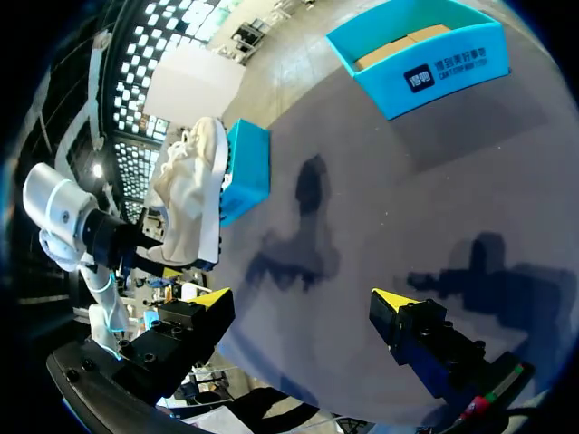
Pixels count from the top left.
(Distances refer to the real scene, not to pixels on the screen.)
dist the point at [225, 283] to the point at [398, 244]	72.8 cm
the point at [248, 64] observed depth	524.0 cm
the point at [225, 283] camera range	78.0 cm
